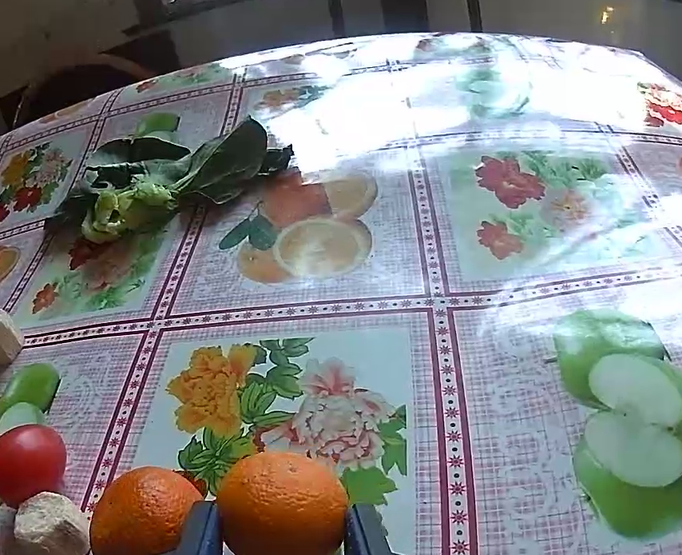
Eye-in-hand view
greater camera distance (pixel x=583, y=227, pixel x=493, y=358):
pixel x=583, y=227
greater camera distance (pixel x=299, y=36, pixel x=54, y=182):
pixel x=299, y=36
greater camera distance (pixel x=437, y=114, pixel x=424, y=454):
pixel x=437, y=114
